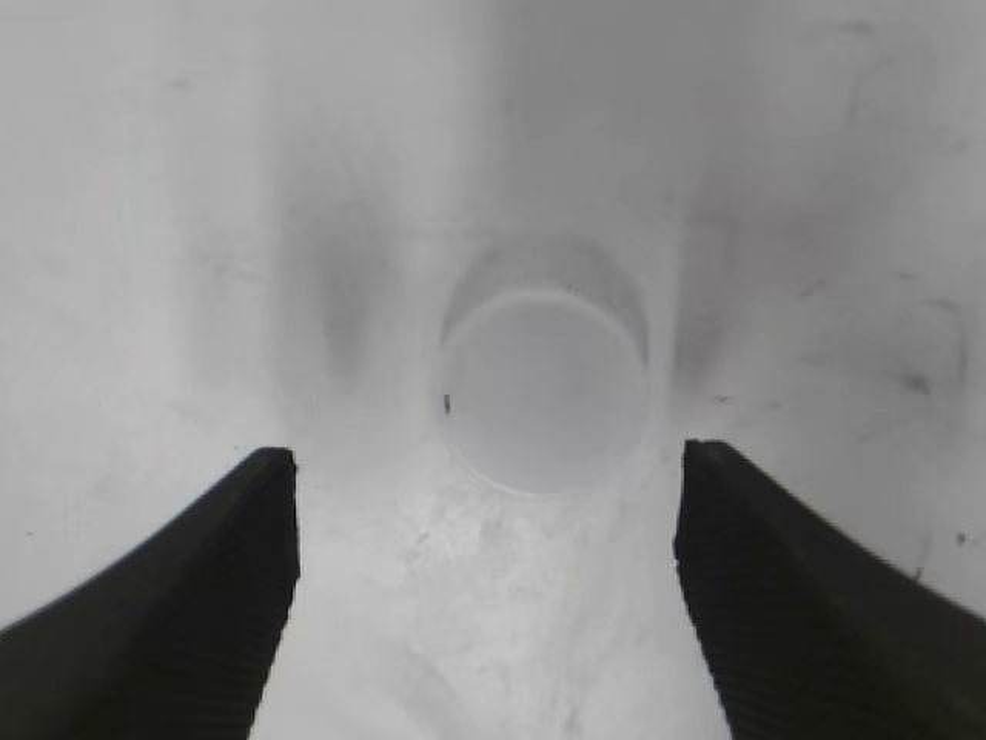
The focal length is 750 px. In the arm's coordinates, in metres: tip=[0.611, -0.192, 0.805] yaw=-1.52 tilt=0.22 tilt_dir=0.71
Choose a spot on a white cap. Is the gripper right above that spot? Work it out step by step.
White cap: pixel (543, 386)
Going straight down, the gripper lands at: (505, 437)
Gap right in the image ~ 0.008 m
Gap up in the image ~ 0.011 m
Image right, in the arm's axes = (cos(yaw), sin(yaw)) = (cos(-1.52), sin(-1.52)) = (0.051, -0.999)
Image up, in the arm's axes = (-sin(yaw), cos(yaw)) = (0.999, 0.051)
Move = gap right * image right + gap up * image up = 0.008 * (0.051, -0.999) + 0.011 * (0.999, 0.051) = (0.011, -0.007) m
Target = tip + move = (0.611, -0.192) + (0.011, -0.007) = (0.622, -0.199) m
Distance to move = sqrt(0.011**2 + (-0.007)**2) = 0.013 m
Lined up (within 0.02 m)? 0.013 < 0.02, so yes
